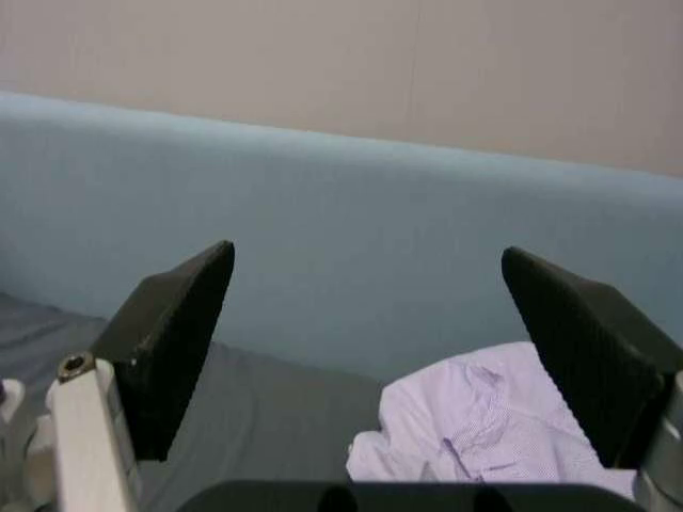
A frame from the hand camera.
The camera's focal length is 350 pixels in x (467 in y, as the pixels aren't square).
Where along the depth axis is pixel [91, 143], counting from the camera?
77.9 centimeters

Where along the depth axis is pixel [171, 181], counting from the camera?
76.5 centimeters

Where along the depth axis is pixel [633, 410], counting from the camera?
7.7 centimeters

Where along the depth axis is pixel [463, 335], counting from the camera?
72.1 centimeters

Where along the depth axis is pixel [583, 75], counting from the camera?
73.3 centimeters

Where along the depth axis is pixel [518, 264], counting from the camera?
11.8 centimeters

